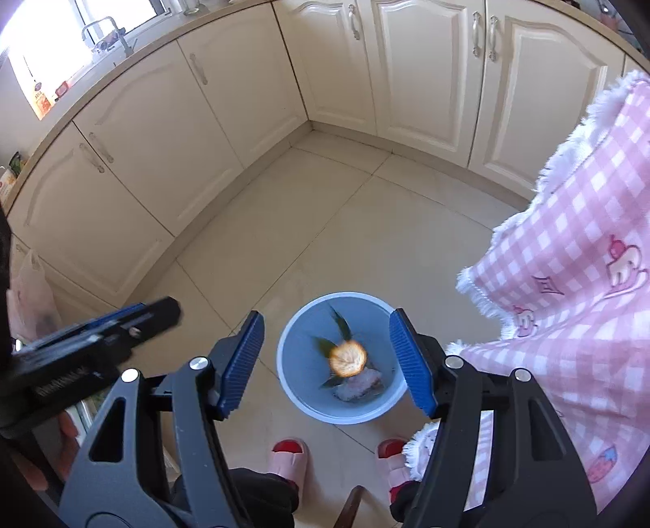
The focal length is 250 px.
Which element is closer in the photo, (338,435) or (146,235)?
(338,435)

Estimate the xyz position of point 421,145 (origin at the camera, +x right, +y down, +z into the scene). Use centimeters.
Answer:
(37.0, -40.8, 86.1)

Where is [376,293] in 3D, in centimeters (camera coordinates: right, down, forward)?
(14.8, 12.5, 72.3)

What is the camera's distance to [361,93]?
838mm

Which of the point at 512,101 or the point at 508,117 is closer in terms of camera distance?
the point at 512,101

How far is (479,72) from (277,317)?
0.961 m

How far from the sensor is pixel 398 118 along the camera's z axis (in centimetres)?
83.6

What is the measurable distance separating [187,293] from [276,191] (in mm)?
564

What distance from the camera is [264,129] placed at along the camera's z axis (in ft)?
3.315

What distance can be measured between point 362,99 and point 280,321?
87.9 centimetres

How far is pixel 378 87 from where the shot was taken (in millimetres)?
771

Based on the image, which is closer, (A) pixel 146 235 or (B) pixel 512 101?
(B) pixel 512 101

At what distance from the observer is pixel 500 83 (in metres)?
0.453

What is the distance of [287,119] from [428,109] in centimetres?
66.4

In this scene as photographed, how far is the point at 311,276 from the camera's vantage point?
2.619ft

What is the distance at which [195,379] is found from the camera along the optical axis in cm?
6.3

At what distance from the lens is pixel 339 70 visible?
0.805 metres
